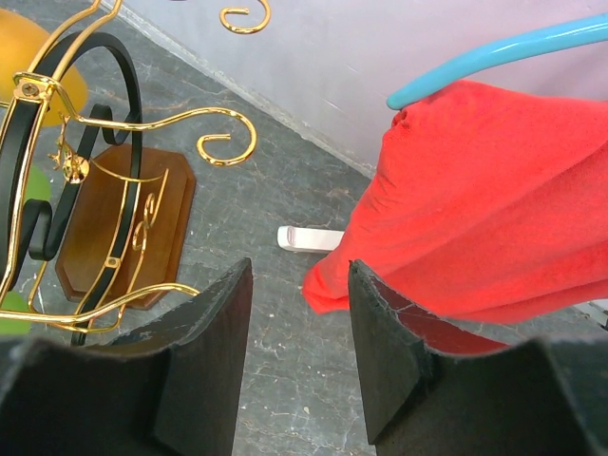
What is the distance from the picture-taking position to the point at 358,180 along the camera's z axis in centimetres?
58.0

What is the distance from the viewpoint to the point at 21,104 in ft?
0.670

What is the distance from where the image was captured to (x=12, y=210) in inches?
7.87

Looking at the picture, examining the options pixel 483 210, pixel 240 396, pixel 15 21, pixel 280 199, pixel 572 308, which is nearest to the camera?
pixel 483 210

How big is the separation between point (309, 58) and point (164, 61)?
25.6 centimetres

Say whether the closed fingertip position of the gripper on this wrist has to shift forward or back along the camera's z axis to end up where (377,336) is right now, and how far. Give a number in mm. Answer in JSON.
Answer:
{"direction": "back", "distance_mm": 59}

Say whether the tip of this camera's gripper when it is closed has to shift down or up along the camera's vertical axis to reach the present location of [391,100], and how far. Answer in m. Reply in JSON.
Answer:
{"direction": "up", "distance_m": 0.087}

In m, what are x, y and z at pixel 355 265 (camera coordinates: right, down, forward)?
(0.019, 0.013, 0.135)

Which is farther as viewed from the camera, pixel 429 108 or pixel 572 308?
pixel 572 308

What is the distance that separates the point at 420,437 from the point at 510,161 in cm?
17.4

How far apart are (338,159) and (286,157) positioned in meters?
0.083

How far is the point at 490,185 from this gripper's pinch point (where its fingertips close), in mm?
135

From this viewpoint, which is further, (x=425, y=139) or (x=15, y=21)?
(x=15, y=21)

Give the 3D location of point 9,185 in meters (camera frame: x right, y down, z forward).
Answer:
(-0.159, -0.023, 0.198)

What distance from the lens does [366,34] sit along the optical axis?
393 millimetres

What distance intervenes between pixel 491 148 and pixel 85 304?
15.85 inches

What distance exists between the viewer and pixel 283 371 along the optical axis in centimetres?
46.6

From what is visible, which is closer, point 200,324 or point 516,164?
point 200,324

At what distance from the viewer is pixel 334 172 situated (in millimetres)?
575

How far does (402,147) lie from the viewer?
0.198m

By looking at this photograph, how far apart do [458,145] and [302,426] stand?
0.394 metres

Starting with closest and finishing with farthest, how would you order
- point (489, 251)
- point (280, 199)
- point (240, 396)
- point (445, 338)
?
point (445, 338) → point (489, 251) → point (240, 396) → point (280, 199)

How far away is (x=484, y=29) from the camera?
1.084 ft

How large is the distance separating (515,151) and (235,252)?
377mm

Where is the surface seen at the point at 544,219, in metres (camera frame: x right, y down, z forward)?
(0.159, -0.006, 0.243)

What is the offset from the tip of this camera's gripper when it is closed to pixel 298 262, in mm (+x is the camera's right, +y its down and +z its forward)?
(-5, 30, 366)

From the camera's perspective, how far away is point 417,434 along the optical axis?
6.9cm
